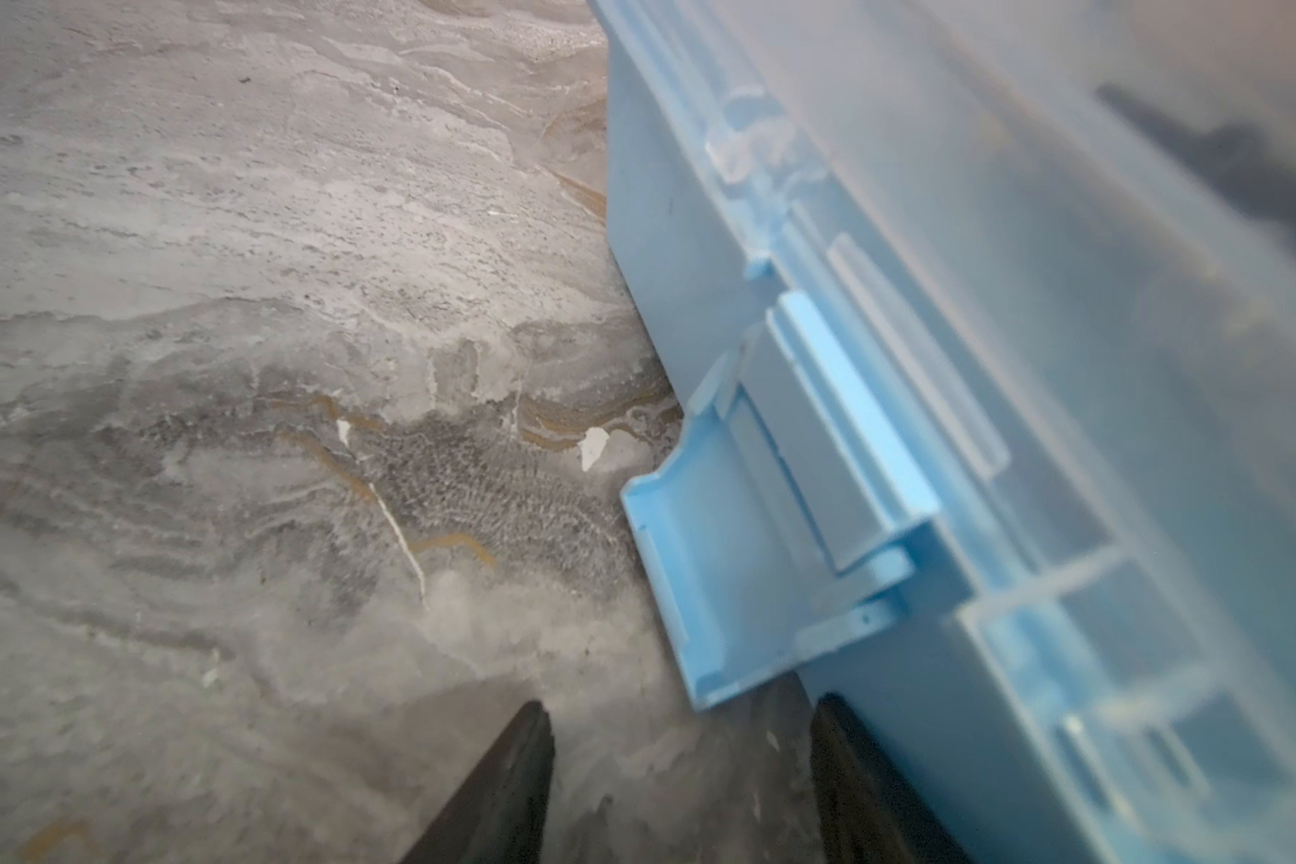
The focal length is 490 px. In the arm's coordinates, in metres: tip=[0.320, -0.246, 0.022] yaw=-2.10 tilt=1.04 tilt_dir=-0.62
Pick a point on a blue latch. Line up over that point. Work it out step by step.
Blue latch: at (722, 573)
Where the gripper would land: (667, 735)
Gap right in the picture ≈ 0.007 m
Gap up in the picture ≈ 0.025 m
Picture right, in the arm's axes = (cos(yaw), sin(yaw)) = (cos(-2.10), sin(-2.10)) = (-0.505, -0.863)
Picture up, in the arm's axes = (-sin(yaw), cos(yaw)) = (0.863, -0.505)
Move = gap right · picture right + gap up · picture up = 0.007 · (-0.505, -0.863) + 0.025 · (0.863, -0.505) = (0.018, -0.019) m
Goal = tip + move = (0.320, -0.246) + (0.018, -0.019) = (0.338, -0.265) m
Distance to move = √(0.018² + (-0.019)²) = 0.026 m
Lined up to begin with (within 0.02 m)? 0.026 ≥ 0.02, so no
